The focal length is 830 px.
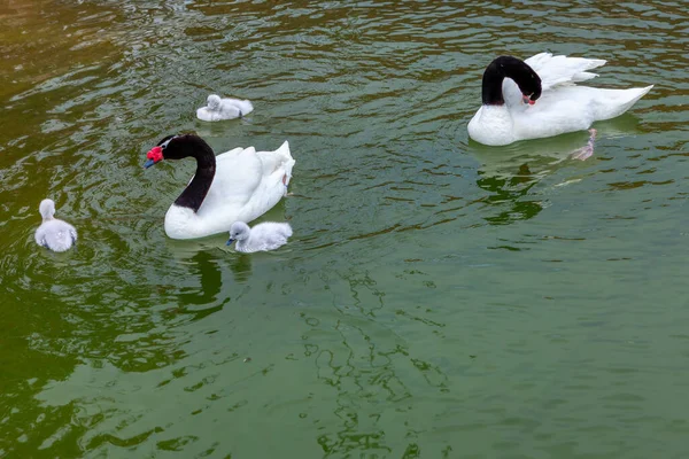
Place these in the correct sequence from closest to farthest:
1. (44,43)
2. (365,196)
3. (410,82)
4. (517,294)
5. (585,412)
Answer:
(585,412) → (517,294) → (365,196) → (410,82) → (44,43)

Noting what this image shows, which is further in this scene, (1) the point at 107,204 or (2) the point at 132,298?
(1) the point at 107,204

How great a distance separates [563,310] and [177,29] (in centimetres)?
1000

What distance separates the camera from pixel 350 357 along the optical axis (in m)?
6.59

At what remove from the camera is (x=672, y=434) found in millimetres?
5609

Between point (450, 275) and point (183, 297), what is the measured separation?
2.46 meters

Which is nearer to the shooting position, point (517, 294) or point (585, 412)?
point (585, 412)

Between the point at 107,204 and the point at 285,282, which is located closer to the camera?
the point at 285,282

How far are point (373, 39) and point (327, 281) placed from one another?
6676mm

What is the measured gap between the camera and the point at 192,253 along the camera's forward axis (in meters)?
8.41

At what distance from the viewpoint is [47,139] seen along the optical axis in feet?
35.8

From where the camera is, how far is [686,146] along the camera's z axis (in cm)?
938

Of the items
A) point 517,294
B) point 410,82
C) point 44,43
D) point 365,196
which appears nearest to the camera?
point 517,294

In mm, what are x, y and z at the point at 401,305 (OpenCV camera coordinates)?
(493, 663, 7160)

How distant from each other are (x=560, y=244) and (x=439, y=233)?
46.2 inches

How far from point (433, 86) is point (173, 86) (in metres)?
3.83

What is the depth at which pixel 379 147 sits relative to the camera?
9.90 meters

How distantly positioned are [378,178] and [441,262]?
1805 mm

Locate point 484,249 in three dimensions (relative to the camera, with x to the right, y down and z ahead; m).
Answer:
(1.34, 0.19, 7.93)

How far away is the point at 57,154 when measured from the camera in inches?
412

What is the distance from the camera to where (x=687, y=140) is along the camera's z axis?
374 inches

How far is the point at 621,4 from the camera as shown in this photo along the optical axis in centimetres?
1360

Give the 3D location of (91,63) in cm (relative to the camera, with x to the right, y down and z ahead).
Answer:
(-410, -269, 1337)
